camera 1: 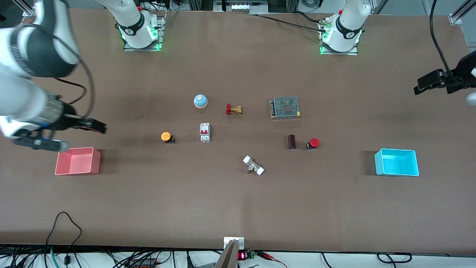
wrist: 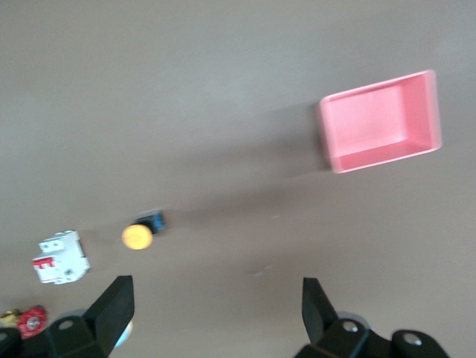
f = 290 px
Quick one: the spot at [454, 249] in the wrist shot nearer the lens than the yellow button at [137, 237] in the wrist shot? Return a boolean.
false
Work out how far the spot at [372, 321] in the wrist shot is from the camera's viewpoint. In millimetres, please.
531 millimeters
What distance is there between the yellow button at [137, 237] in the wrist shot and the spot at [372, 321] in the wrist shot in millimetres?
449 millimeters
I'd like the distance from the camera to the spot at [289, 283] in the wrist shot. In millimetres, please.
518 millimeters
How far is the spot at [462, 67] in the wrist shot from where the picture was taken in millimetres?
439 millimeters
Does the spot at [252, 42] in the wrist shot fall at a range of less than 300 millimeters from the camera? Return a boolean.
false
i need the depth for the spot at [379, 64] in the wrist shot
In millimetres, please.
440 millimeters
